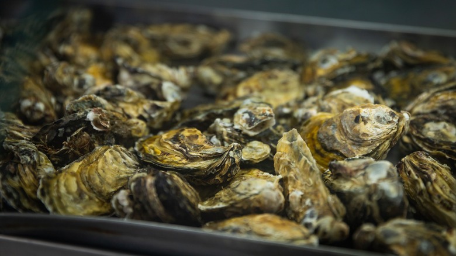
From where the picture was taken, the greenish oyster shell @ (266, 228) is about 19.1 inches away.
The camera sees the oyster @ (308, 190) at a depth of 20.1 inches.
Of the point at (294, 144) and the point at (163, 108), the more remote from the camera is the point at (163, 108).
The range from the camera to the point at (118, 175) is 21.4 inches.
